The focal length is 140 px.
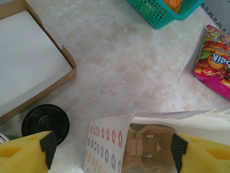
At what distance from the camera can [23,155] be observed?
0.209 feet

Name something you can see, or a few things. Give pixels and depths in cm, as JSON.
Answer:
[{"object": "separate black round lid", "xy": [45, 122], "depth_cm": 30.0}, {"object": "brown moulded cup tray", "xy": [145, 148], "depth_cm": 34.3}, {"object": "flat cardboard box", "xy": [32, 61], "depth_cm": 31.8}]

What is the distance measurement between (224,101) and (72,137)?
1.612 ft

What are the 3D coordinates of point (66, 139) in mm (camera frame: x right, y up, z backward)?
(-105, -118, -321)

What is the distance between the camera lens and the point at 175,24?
0.498 m

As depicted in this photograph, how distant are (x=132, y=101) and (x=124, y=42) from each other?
17.5 cm

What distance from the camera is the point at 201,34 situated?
519 mm

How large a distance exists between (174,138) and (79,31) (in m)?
0.383

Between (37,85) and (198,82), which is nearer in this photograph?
(37,85)

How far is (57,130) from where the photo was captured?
30.1cm

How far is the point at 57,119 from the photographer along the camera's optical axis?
0.307 meters

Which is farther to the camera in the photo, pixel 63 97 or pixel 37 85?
pixel 63 97

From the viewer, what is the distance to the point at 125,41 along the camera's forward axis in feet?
1.398

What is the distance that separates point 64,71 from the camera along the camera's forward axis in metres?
0.333

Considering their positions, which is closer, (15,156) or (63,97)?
(15,156)

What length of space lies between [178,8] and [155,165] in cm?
48.8

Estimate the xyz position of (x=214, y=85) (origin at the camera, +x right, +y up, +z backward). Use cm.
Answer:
(31.6, 0.8, -43.6)

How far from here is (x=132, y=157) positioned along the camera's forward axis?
31.1 cm
